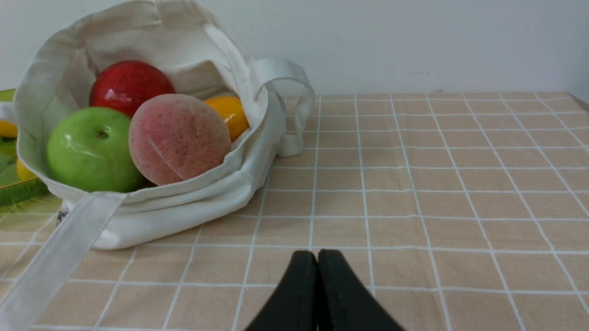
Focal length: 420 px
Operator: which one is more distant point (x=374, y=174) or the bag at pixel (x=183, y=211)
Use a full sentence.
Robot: Of point (x=374, y=174) and the bag at pixel (x=183, y=211), the camera is farther from point (x=374, y=174).
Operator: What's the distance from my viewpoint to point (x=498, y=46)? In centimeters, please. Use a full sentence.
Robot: Point (x=498, y=46) has a depth from the camera of 56.0 centimeters.
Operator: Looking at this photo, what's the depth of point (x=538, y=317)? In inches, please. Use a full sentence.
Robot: From the lens, point (x=538, y=317) is about 11.5 inches away.
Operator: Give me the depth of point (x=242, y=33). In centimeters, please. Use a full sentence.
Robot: Point (x=242, y=33) has a depth from the camera of 56.4 centimeters.
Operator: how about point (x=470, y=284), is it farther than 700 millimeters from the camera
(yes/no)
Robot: no
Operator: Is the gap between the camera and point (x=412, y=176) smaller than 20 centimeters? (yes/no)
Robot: no
